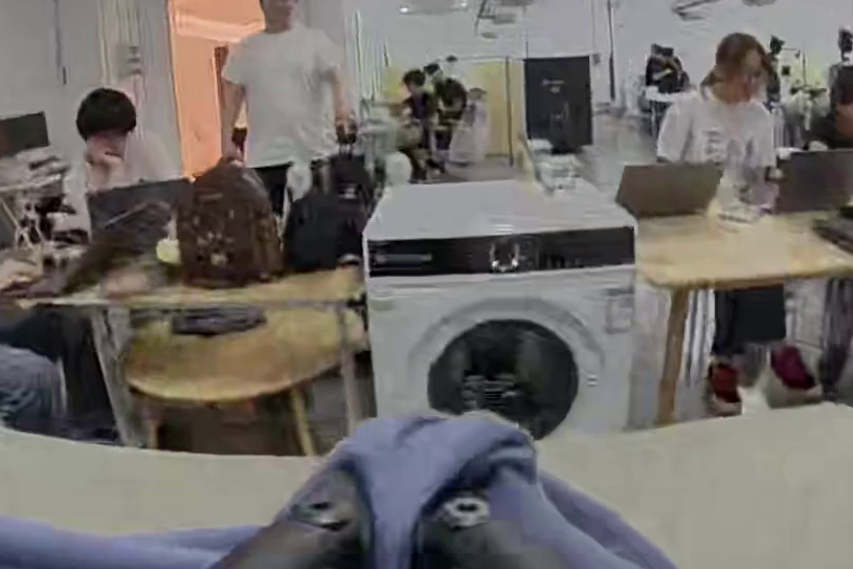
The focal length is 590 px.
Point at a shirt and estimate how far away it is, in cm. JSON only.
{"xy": [287, 69], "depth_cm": 277.1}
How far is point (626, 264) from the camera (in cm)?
120.2
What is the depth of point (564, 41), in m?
7.40
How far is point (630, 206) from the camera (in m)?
1.55
